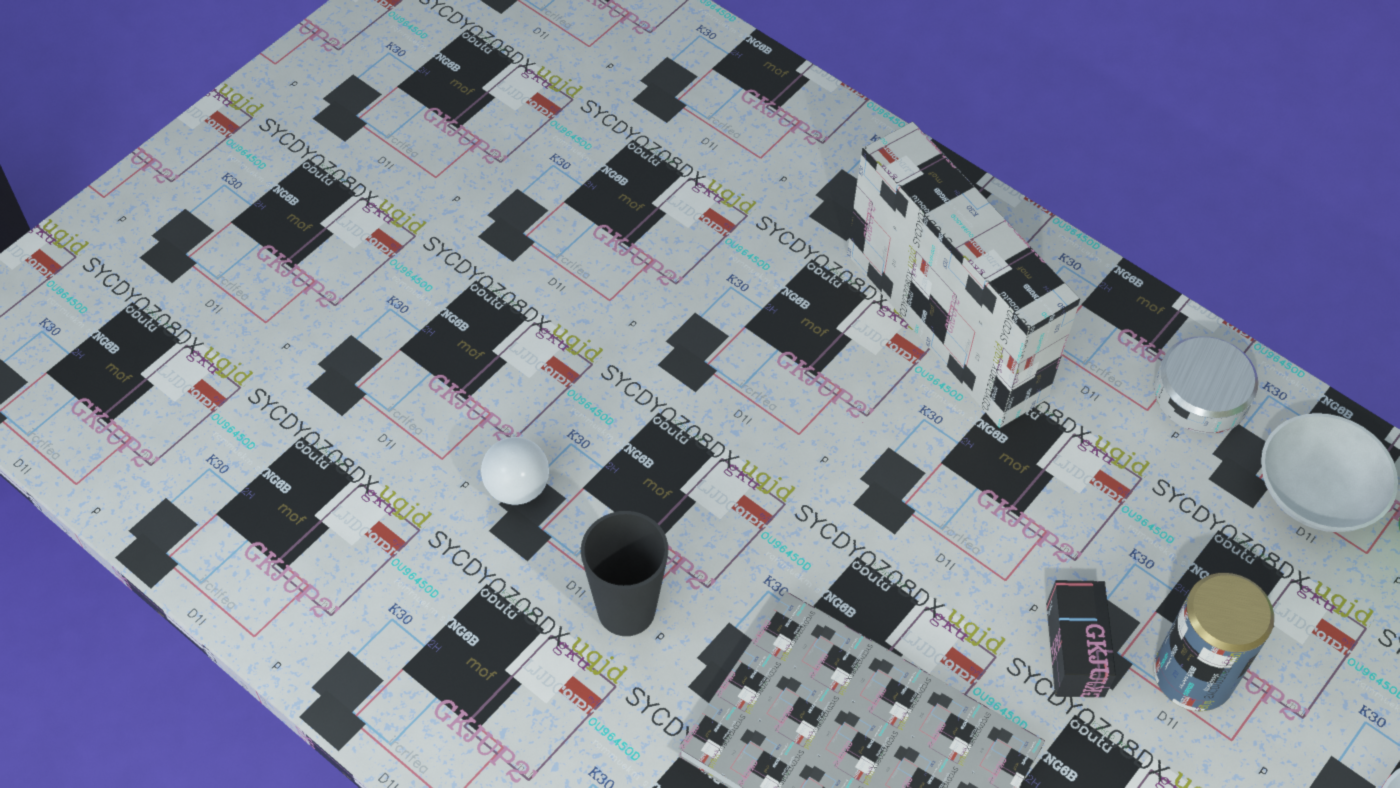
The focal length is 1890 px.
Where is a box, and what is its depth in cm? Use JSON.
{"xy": [1080, 639], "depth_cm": 149.9}
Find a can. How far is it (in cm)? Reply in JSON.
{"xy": [1213, 641], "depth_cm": 141.7}
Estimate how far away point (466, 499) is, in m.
1.607
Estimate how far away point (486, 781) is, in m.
1.474
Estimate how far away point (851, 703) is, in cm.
149.5
